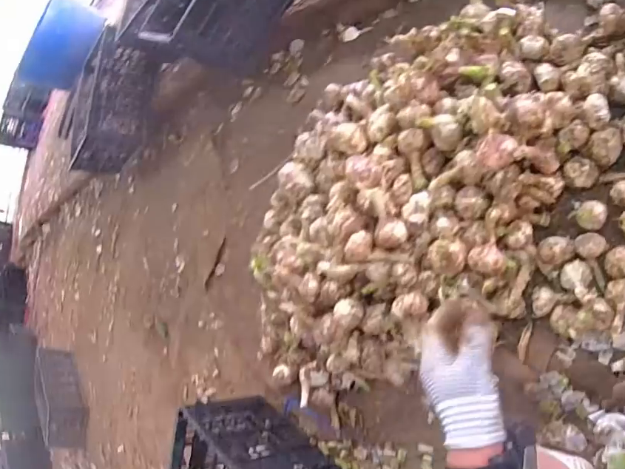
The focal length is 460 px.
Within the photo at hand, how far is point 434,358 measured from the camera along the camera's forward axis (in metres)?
0.387

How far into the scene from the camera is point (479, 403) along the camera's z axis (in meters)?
0.344

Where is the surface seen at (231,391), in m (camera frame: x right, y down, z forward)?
(-0.223, 0.379, 1.090)

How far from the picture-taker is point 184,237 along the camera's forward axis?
131.4 cm

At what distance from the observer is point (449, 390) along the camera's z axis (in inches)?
14.33

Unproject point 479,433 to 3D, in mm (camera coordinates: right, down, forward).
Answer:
(133, 169, 338)

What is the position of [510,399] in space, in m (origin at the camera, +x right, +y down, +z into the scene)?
(0.302, 0.263, 0.632)

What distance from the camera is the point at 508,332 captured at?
0.626 meters

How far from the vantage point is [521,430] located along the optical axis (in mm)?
368

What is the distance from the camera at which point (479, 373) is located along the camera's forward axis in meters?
0.348

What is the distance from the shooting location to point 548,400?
57.4 centimetres

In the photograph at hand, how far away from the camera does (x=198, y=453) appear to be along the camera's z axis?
3.035 ft
